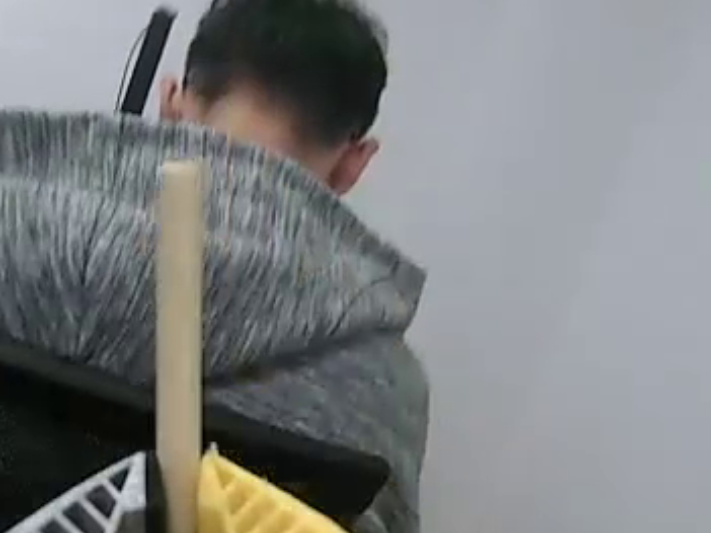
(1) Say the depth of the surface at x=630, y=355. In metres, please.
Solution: Around 1.276 metres.
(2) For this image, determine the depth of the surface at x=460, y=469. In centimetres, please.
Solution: Around 152.3 centimetres.
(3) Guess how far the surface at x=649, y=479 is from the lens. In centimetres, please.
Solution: Around 116.4 centimetres.
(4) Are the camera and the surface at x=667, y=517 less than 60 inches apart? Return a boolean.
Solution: True
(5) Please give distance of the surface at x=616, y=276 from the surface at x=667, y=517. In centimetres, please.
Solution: Around 37.1 centimetres.
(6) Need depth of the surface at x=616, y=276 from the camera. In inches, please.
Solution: Around 53.7 inches.
